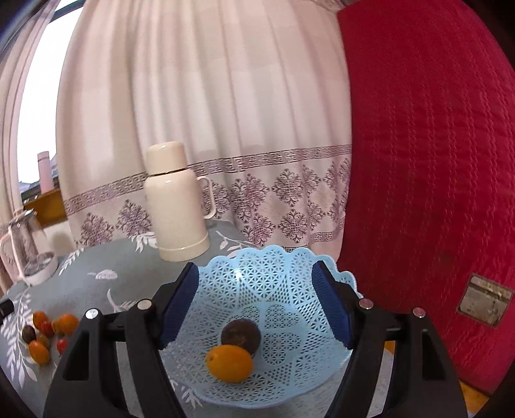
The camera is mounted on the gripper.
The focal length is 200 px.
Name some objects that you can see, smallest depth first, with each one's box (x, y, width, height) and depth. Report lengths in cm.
1. orange fruit: [205, 345, 48, 38], 12.8 cm
2. dark brown round fruit: [221, 319, 40, 36], 17.4 cm
3. light blue plastic basket: [163, 245, 194, 164], 26.2 cm
4. cream thermos jug: [145, 141, 71, 121], 36.3 cm
5. white patterned curtain: [57, 0, 294, 259], 65.0 cm

